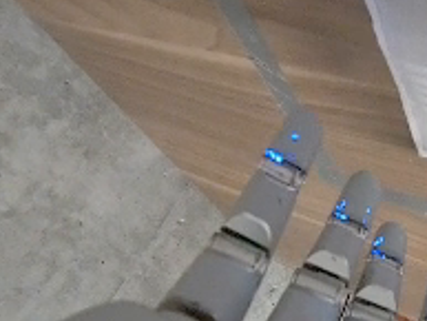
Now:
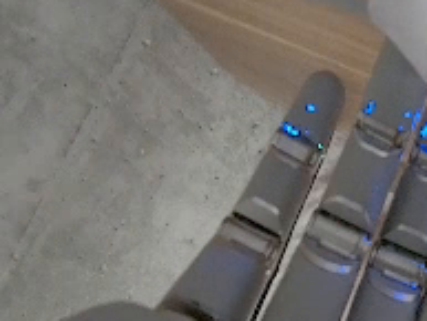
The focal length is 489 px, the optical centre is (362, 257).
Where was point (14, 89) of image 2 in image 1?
[56, 268]
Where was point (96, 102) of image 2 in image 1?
[128, 276]
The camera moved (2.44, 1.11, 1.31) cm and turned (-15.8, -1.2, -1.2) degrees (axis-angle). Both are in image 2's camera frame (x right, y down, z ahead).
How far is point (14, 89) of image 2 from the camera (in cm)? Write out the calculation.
In image 1: (56, 268)
Lens distortion: small, but non-square pixels can throw off triangulation
Depth ≈ 34.1 cm
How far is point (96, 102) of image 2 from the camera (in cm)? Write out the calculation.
In image 1: (128, 276)
Lens distortion: small, but non-square pixels can throw off triangulation
Depth ≈ 38.6 cm
